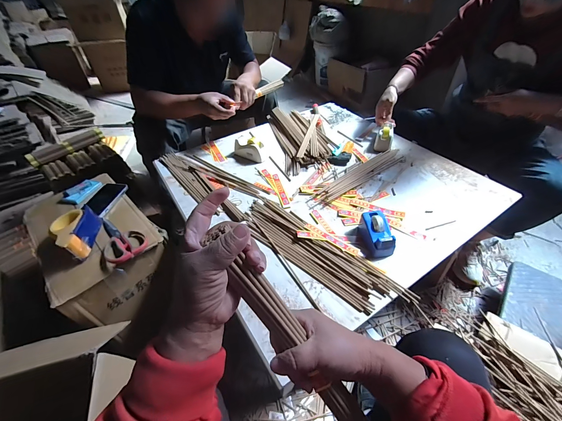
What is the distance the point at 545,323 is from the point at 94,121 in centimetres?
274.7

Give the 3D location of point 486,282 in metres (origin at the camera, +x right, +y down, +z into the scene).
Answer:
(0.776, 0.271, 0.976)

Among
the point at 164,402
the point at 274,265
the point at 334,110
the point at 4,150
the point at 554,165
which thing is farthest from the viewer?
the point at 4,150

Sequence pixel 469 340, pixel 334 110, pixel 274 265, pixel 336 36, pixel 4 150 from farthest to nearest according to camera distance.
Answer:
pixel 336 36
pixel 4 150
pixel 334 110
pixel 469 340
pixel 274 265

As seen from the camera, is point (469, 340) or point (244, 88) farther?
point (244, 88)

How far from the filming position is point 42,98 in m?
1.502

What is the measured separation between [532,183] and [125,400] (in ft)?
3.385

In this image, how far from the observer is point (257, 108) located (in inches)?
50.80

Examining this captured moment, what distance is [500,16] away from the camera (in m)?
0.786

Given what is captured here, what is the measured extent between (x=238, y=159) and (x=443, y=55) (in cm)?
83.8

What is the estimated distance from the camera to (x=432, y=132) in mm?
1035

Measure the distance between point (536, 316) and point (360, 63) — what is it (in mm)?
1996

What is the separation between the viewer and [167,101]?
921mm

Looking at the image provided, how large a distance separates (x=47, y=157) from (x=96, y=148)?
0.185 m

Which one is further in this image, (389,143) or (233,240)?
(389,143)

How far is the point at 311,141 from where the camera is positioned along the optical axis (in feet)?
2.904

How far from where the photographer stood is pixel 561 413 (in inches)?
20.35

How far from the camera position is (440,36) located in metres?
0.928

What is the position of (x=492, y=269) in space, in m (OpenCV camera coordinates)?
(0.827, 0.228, 1.009)

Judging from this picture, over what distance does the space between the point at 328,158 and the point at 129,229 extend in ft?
2.006

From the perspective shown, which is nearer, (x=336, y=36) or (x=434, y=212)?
(x=434, y=212)

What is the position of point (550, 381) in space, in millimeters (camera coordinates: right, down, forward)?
(578, 367, 553)

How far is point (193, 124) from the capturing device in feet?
4.684
